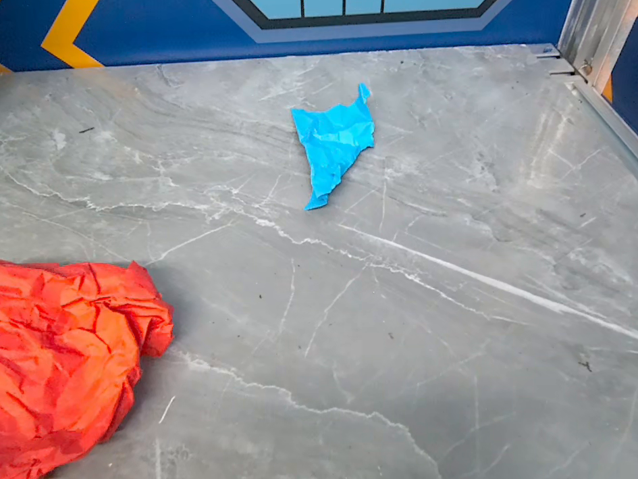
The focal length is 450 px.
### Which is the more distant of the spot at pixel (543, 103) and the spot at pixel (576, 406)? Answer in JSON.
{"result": "spot at pixel (543, 103)"}

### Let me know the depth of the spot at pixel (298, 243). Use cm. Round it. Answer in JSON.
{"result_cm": 25}

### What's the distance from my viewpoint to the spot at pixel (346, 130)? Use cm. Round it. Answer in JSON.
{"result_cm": 31}

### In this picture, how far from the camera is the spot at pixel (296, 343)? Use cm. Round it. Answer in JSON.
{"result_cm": 21}

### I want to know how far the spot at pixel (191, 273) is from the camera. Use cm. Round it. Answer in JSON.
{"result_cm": 24}

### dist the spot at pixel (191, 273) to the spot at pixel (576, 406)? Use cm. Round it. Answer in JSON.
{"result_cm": 19}

